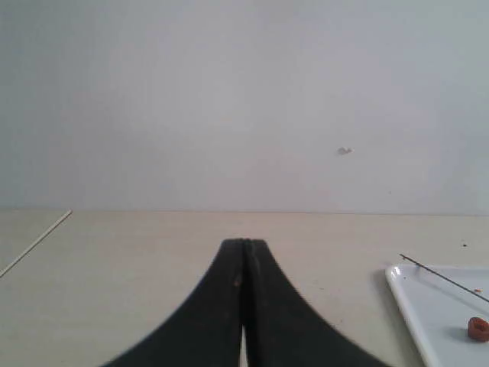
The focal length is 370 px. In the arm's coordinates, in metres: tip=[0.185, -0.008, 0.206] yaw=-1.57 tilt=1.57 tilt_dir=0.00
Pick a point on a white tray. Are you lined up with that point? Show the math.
White tray: pixel (437, 310)
Where the gripper would land, going straight down: below the image
Gap right in the image ≈ 0.226 m
Gap up in the image ≈ 0.264 m
Image right, in the arm's axes = (cos(yaw), sin(yaw)) = (cos(-1.57), sin(-1.57)) = (0.001, -1.000)
Image up, in the arm's axes = (-sin(yaw), cos(yaw)) = (1.000, 0.001)
Move = gap right × image right + gap up × image up = 0.226 × (0.001, -1.000) + 0.264 × (1.000, 0.001) = (0.264, -0.226) m
New position = tip + move = (0.185, -0.008) + (0.264, -0.226) = (0.449, -0.234) m
Distance to move = √(0.264² + (-0.226)²) = 0.348 m
Lined up (within 0.02 m)? 0.348 ≥ 0.02, so no
